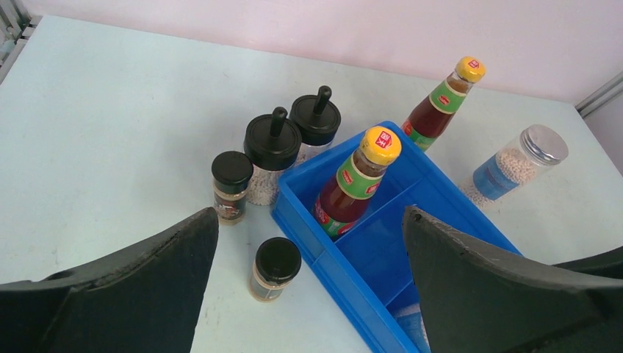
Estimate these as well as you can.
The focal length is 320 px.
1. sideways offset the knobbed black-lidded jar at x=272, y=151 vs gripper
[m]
0.041 m left
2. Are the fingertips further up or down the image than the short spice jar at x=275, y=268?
up
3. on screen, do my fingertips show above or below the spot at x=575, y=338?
above
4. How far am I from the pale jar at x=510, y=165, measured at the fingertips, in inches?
approximately 15.3 in
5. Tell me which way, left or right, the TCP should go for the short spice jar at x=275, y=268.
left
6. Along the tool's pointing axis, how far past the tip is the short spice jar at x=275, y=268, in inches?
approximately 1.2 in
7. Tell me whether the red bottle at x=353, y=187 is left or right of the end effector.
right
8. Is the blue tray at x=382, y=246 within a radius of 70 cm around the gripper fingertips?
yes
